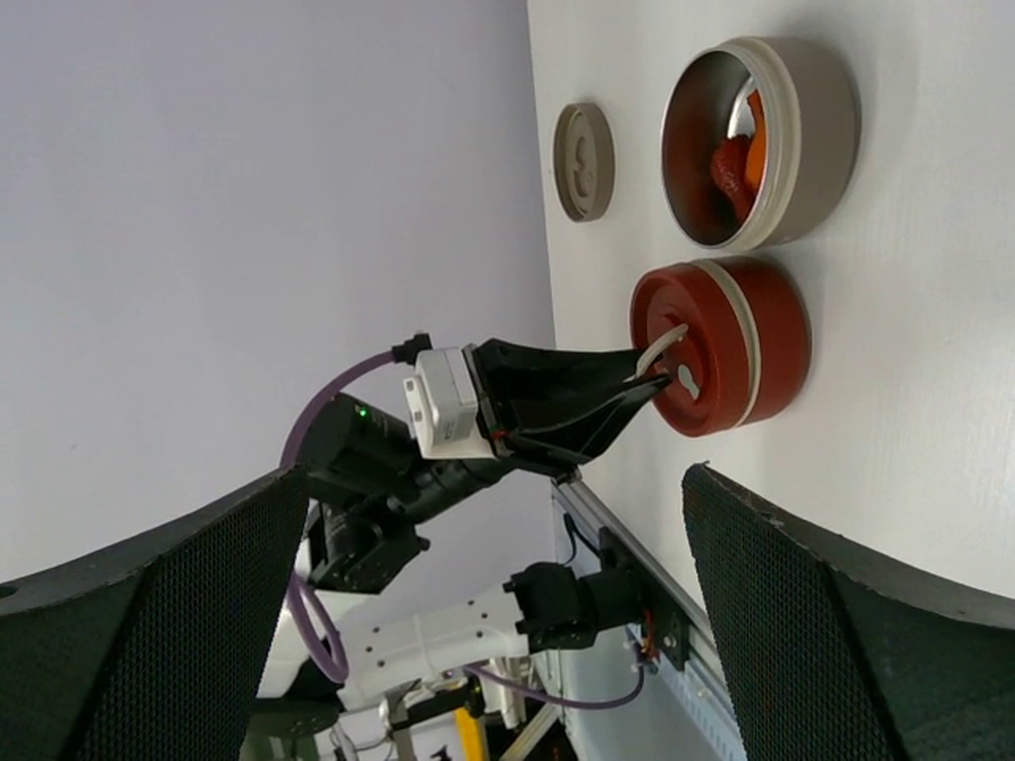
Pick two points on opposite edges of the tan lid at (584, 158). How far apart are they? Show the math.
Real span ~ 11.1 cm
Endpoints: (584, 103), (584, 221)
Span in the image = 221 - 103 = 118 px
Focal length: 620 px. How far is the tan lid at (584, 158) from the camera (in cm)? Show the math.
Depth = focal length * real span / span in the image = 620 * 11.1 / 118 = 58.3 cm
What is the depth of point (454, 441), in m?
0.352
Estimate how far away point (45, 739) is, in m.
0.066
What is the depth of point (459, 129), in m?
0.795
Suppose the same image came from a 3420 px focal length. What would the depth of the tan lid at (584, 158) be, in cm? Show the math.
Depth = focal length * real span / span in the image = 3420 * 11.1 / 118 = 321.7 cm
